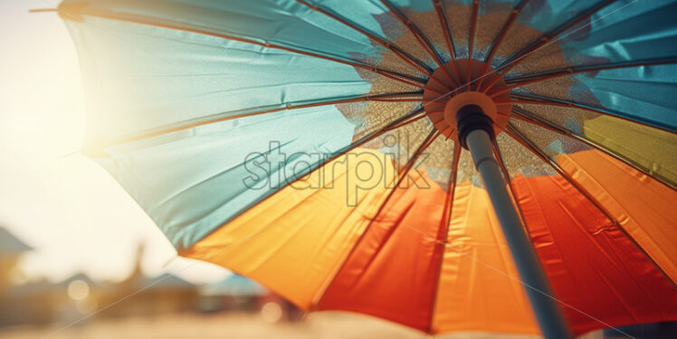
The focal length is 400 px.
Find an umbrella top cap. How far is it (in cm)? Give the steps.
Position in the image: (464, 94)
Opposite edges: (424, 97), (509, 93)
Size in the image = √((509 - 424)² + (97 - 93)²) = 85 px
Real size ≈ 17.2 cm
Distance = focal length · real size / size in the image = 400 · 17.2 / 85 = 80.9 cm
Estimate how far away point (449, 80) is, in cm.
81.7
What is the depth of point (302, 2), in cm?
69.9
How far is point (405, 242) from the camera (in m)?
0.954
